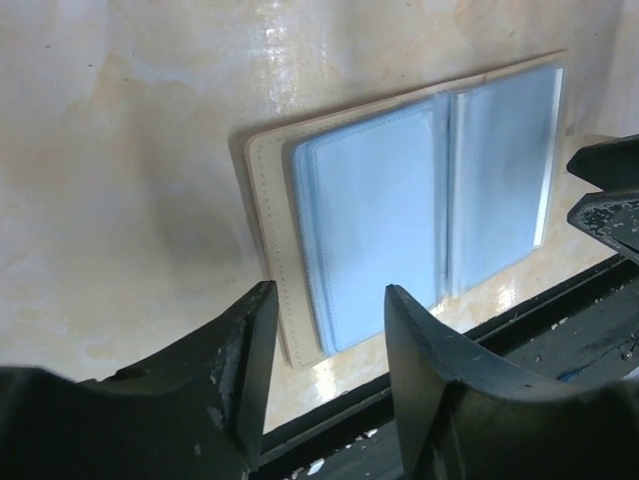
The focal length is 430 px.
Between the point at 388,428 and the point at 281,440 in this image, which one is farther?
the point at 388,428

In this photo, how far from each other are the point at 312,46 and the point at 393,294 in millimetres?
82

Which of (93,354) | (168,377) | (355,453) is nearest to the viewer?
(168,377)

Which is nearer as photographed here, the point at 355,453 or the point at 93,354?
the point at 93,354

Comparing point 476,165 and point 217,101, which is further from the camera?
point 476,165

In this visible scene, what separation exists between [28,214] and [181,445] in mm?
94

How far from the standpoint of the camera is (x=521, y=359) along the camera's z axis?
0.28 m

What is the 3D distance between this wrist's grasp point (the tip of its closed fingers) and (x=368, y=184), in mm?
43

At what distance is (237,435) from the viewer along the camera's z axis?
0.275 feet

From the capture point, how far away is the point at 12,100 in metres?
0.11

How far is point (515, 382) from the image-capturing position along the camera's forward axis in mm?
67

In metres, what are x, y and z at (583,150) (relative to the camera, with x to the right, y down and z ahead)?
(0.117, -0.040, 0.188)

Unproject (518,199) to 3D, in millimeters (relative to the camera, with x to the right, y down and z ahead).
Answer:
(96, -20, 206)

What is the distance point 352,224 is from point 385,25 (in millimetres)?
70

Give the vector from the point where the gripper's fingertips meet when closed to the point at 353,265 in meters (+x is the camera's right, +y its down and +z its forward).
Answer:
(0.011, -0.009, 0.023)

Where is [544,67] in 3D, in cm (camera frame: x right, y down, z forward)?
(10.0, -7.6, 18.8)

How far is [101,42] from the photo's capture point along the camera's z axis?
0.11 metres

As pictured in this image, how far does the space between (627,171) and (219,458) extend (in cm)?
20.0

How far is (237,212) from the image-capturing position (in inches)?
5.78

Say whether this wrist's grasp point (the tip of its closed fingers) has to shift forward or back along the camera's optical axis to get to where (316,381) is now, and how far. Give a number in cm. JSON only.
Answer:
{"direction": "forward", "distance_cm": 4.9}

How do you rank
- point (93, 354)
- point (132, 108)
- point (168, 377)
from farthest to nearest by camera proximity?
point (93, 354)
point (132, 108)
point (168, 377)

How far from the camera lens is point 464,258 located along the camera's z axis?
0.652ft

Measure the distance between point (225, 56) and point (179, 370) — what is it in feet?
0.30

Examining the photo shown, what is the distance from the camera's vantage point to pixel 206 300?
0.15m

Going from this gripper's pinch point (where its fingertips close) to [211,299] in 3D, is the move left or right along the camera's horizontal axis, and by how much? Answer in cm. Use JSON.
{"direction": "left", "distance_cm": 4.2}

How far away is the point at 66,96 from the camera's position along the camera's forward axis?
0.11 m
